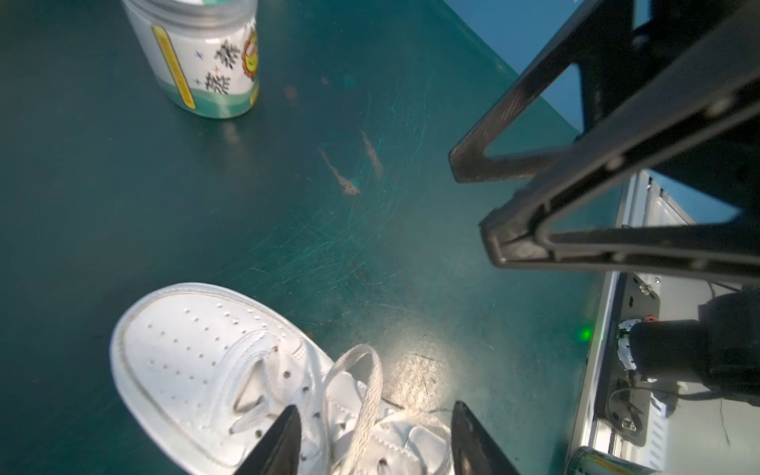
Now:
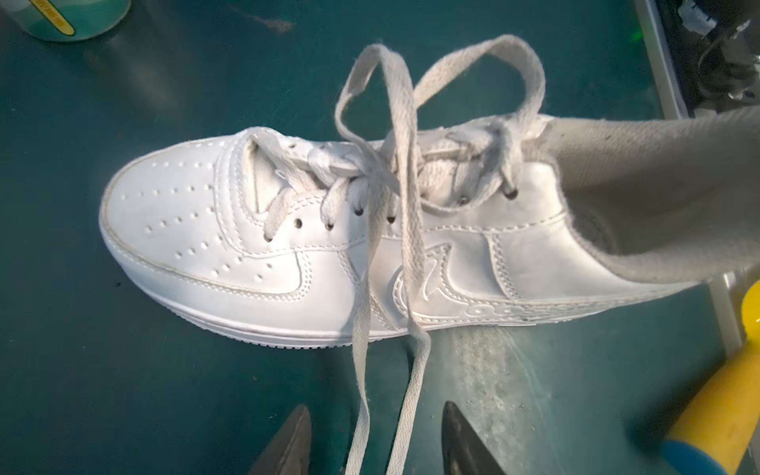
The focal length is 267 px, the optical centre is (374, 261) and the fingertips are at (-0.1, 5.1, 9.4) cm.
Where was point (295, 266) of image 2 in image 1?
[240, 455]
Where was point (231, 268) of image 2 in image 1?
[193, 427]
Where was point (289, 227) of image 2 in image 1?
[250, 433]
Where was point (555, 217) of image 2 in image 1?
out of view
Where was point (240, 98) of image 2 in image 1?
[287, 228]
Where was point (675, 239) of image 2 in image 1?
out of view
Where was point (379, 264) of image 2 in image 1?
out of view
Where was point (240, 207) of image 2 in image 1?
[225, 400]
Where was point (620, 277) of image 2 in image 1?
out of view
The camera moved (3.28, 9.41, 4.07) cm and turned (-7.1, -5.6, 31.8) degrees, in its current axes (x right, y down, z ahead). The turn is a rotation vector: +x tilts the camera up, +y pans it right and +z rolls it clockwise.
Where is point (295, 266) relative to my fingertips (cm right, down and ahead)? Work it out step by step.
In image 1: (240, 455)
Lens distortion: small
Corrected for the turn = (240, 455) rotated by (7.1, 5.6, -31.8) degrees = (379, 435)
Disparity in y = 435 − 266 = 169 px
Pixels from centre = 435 − 261 = 174 px
Depth = (focal length × move down − pixels from centre × move ahead) ÷ disparity = (267 × 9.41 − 174 × 4.07) ÷ 169 = (2512.47 − 708.18) ÷ 169 = 1804.29 ÷ 169 = 10.7 cm
Right of the camera = (x − centre x) × depth ÷ focal length = (295 − 374) × 10.7 ÷ 267 = -3.2 cm
Down from the camera = (y − centre y) × depth ÷ focal length = (266 − 261) × 10.7 ÷ 267 = 0.2 cm
Offset = (right, down, depth) − fingertips = (-3.2, 0.2, 10.7) − (-0.1, 5.1, 9.4) = (-3.1, -4.9, 1.3) cm
Would the fingertips close on that exact spot? no
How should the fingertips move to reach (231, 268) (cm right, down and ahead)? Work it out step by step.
In image 1: (193, 427)
Lens distortion: small
Corrected for the turn = (193, 427) rotated by (7.1, 5.6, -31.8) degrees = (330, 434)
Disparity in y = 434 − 268 = 166 px
Pixels from centre = 434 − 261 = 173 px
Depth = (focal length × move down − pixels from centre × move ahead) ÷ disparity = (267 × 9.41 − 173 × 4.07) ÷ 166 = (2512.47 − 704.11) ÷ 166 = 1808.36 ÷ 166 = 10.9 cm
Right of the camera = (x − centre x) × depth ÷ focal length = (231 − 374) × 10.9 ÷ 267 = -5.8 cm
Down from the camera = (y − centre y) × depth ÷ focal length = (268 − 261) × 10.9 ÷ 267 = 0.3 cm
Offset = (right, down, depth) − fingertips = (-5.8, 0.3, 10.9) − (-0.1, 5.1, 9.4) = (-5.7, -4.8, 1.5) cm
Would the fingertips close on that exact spot? no
